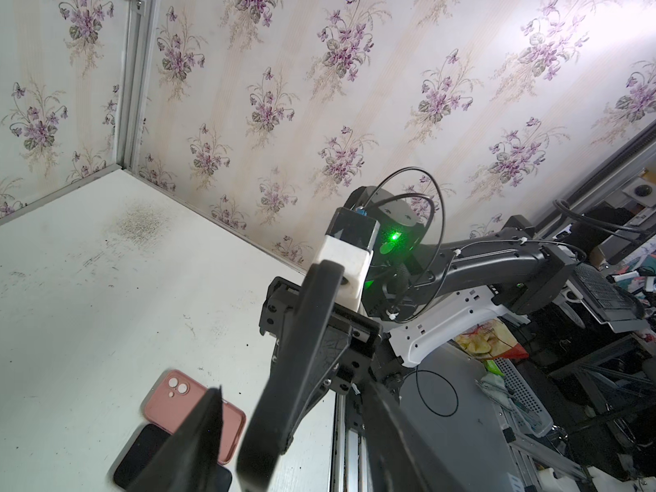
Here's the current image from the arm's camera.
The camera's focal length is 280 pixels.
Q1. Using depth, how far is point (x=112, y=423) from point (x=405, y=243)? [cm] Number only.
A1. 45.0

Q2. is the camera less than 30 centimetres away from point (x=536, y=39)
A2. no

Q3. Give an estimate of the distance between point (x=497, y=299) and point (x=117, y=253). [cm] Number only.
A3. 69.7

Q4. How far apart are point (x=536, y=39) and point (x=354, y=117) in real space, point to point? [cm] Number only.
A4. 35.6

